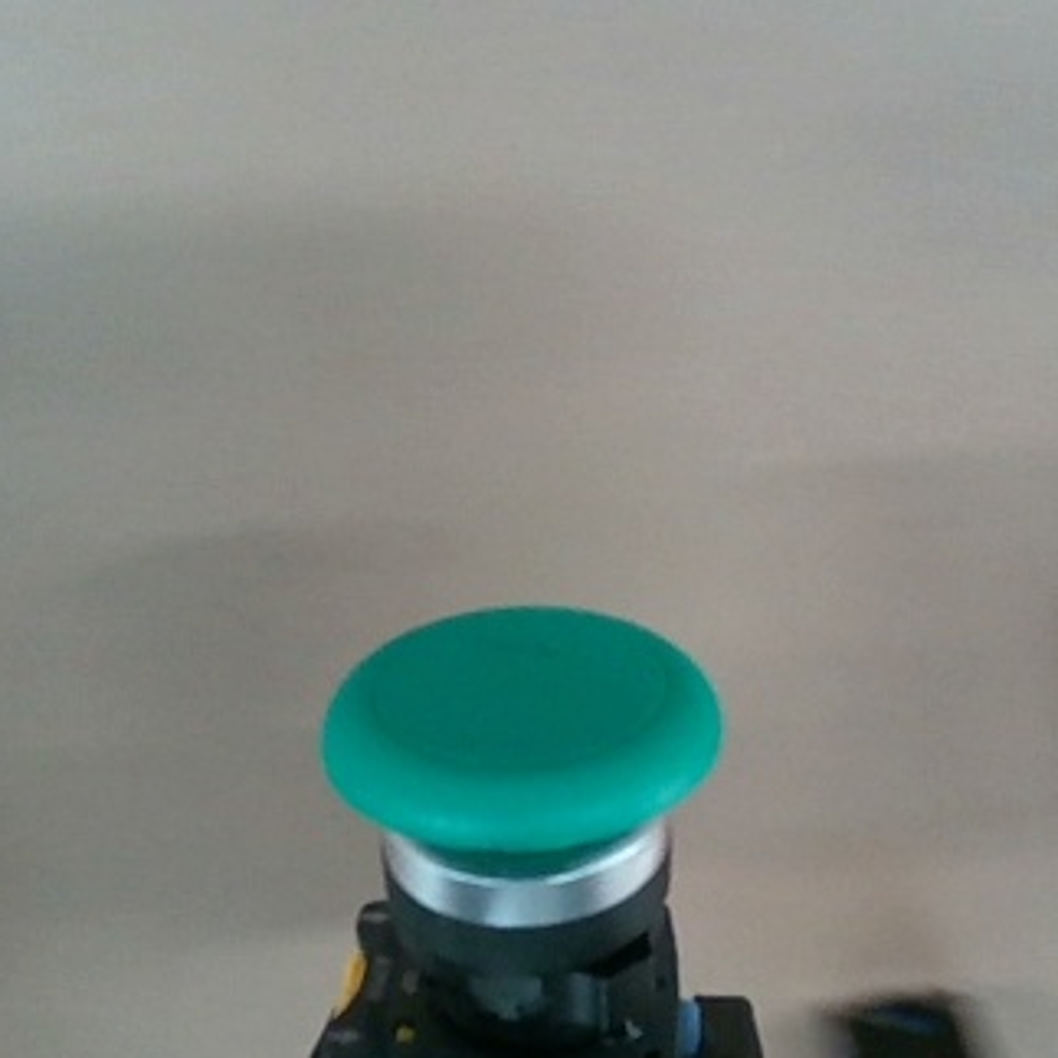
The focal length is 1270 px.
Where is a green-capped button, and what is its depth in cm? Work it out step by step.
Location: (506, 732)
Edge pixels: (321, 747), (720, 718)
Size in pixels = √((720 − 321)² + (747 − 718)²) = 400 px
True size ≈ 3.9 cm
Depth = focal length × true size / size in pixels = 1270 × 3.9 / 400 = 12.4 cm
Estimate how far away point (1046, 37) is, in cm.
19.0
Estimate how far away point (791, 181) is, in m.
0.20
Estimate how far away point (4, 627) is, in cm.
22.6
